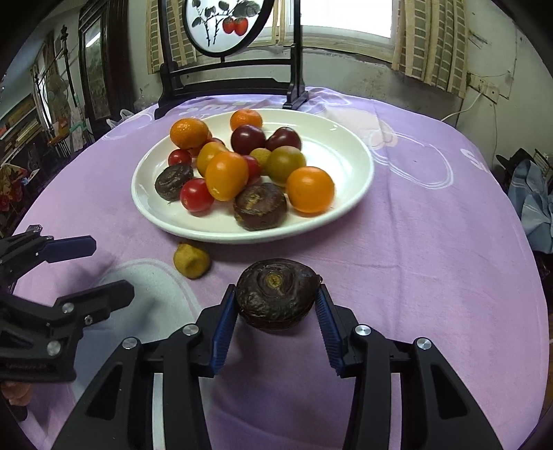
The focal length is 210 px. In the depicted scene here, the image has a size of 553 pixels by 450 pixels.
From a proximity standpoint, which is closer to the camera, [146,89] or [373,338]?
[373,338]

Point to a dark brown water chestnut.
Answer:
(276, 294)

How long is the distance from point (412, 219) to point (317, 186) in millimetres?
106

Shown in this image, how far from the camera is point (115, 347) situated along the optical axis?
0.109 metres

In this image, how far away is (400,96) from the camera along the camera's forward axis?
2.322 feet

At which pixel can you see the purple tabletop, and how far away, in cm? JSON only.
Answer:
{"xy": [431, 260], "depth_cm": 14.9}

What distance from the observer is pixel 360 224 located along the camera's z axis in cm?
18.0

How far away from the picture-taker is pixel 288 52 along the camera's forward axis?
2.403ft

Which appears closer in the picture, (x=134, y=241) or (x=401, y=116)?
(x=134, y=241)

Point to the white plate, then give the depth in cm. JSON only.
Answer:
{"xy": [345, 152], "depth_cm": 22.8}

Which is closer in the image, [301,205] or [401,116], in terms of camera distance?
[301,205]

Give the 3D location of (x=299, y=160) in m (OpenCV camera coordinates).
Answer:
(0.019, -0.066, 0.179)

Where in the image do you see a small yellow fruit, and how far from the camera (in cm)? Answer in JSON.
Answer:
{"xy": [191, 260], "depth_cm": 13.8}

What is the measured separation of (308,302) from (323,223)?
53 mm

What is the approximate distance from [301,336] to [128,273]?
15.0 cm

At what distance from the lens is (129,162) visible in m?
0.269

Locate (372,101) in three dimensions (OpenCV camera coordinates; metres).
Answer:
(0.224, -0.317, 0.394)

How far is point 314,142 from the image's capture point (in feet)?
0.845

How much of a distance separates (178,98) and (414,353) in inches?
25.45

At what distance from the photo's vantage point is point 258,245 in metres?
0.168

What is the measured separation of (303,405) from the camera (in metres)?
0.094
